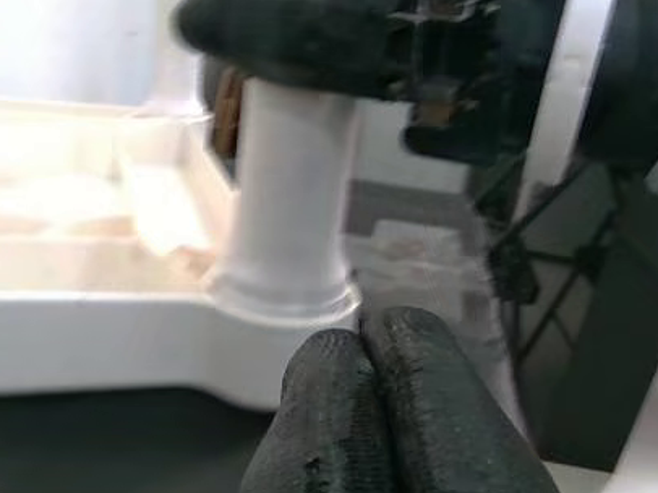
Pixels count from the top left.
- Taking depth into account, what's the distance between point (352, 99) and point (221, 31), in inches? Just the number.
= 1.8
- Can you tell how far point (436, 445) is from the camera, in inches? Just the number.
= 2.5
- Please determine whether point (221, 31) is closer to the camera than point (657, 171). Yes or no?
= no
- Could you work out the distance between point (657, 171) and point (180, 385), in inches? Just the number.
= 7.0
